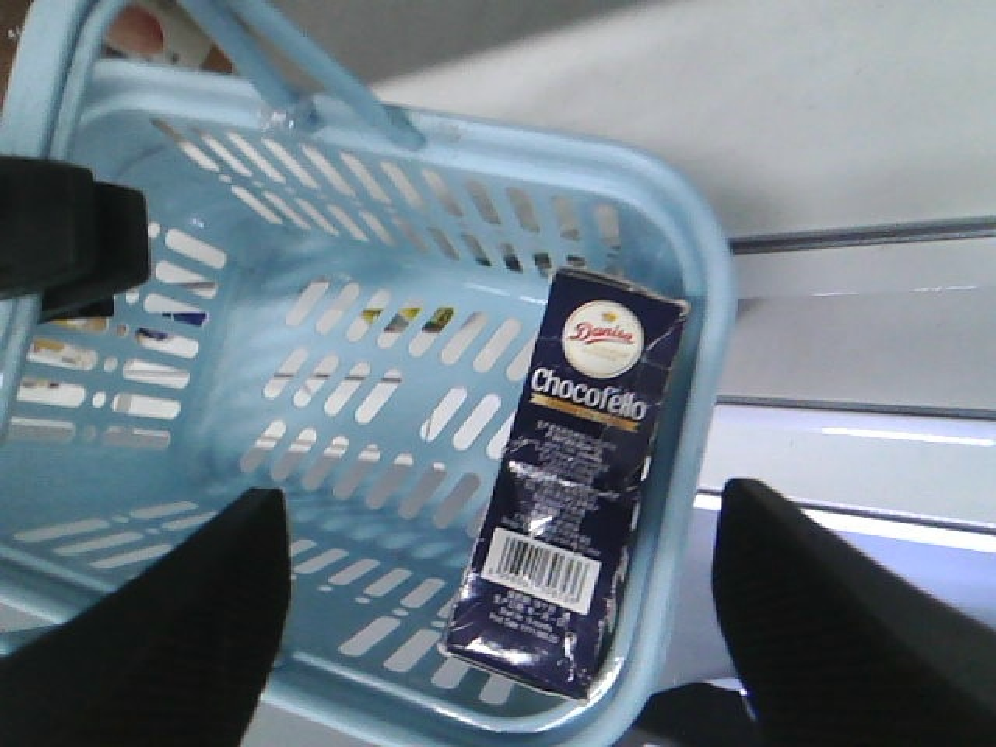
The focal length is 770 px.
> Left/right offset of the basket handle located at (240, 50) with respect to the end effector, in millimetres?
Estimate: 76 mm left.
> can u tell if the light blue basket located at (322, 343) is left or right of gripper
From what I can see, left.
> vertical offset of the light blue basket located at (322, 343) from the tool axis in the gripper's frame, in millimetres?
The gripper should go 78 mm down.
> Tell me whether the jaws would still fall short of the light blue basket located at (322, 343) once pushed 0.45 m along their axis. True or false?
false
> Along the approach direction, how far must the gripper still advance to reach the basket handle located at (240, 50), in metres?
About 0.151 m.
